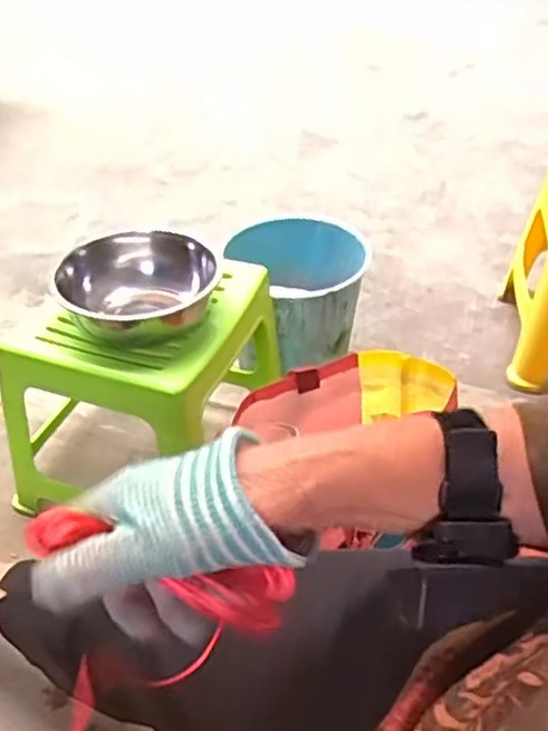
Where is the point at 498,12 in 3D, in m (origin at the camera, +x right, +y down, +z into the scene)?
(0.605, -0.948, 2.254)

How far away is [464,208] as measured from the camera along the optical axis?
162.3 cm

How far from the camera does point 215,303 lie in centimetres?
97.1

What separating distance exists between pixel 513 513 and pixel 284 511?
106mm

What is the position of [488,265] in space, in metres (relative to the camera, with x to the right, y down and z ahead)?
(0.395, -0.177, 1.463)

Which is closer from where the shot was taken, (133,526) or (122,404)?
(133,526)

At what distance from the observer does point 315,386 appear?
32.68 inches

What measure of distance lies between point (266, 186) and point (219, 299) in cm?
76.0

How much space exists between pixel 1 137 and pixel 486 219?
121.0 centimetres

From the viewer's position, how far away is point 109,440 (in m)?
1.138

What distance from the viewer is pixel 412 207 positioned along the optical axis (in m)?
1.621

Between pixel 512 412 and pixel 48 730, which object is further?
pixel 48 730

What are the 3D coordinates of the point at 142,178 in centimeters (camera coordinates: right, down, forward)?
(-29.7, -40.4, 169.7)

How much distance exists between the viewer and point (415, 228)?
5.237 ft

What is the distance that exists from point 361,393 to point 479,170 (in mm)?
991

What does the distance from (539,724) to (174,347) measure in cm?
69.6

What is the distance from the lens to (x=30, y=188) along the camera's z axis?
1769mm

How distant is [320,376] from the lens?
83.1cm

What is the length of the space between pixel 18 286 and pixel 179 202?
402 mm

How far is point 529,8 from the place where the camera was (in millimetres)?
2133
